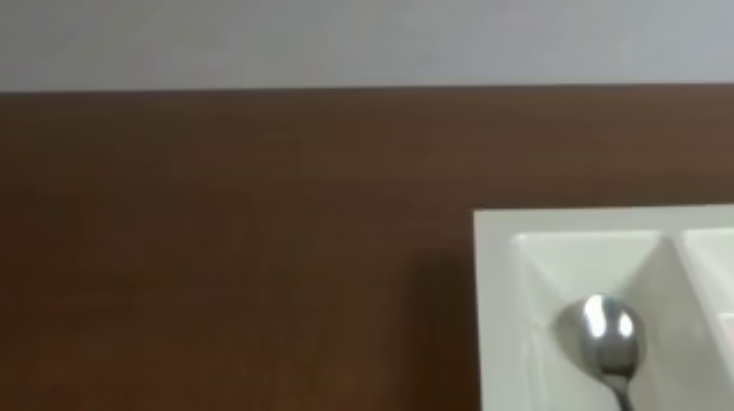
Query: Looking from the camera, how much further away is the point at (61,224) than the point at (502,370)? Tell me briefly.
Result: By about 215 millimeters.
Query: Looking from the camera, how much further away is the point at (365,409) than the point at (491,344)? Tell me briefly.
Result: By about 46 millimeters.
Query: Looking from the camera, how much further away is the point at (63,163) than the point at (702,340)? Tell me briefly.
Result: By about 274 millimeters.
